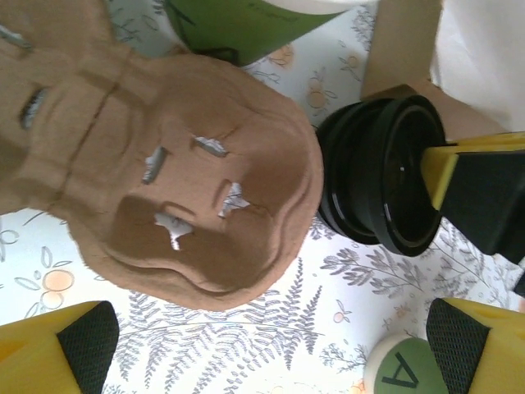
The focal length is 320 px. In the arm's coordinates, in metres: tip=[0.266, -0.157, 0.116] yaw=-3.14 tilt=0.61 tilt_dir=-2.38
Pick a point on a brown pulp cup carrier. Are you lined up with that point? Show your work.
Brown pulp cup carrier: at (172, 164)
Spot straight below the gripper: (206, 263)
Offset right in the image ≈ -0.010 m
Offset up in the image ≈ 0.050 m
Image right, in the arm's axes = (cos(yaw), sin(yaw)) = (cos(-3.14), sin(-3.14)) = (-1.000, -0.002)
Image up, in the arm's axes = (-sin(yaw), cos(yaw)) = (0.002, -1.000)
Move = offset right · image right + offset up · image up = -0.010 · (-1.000, -0.002) + 0.050 · (0.002, -1.000) = (0.010, -0.050) m
Target = tip + move = (0.266, -0.157) + (0.010, -0.050) = (0.276, -0.207) m
Length of the move = √(0.010² + (-0.050)²) = 0.051 m
Lined up (within 0.02 m)? 0.051 ≥ 0.02, so no
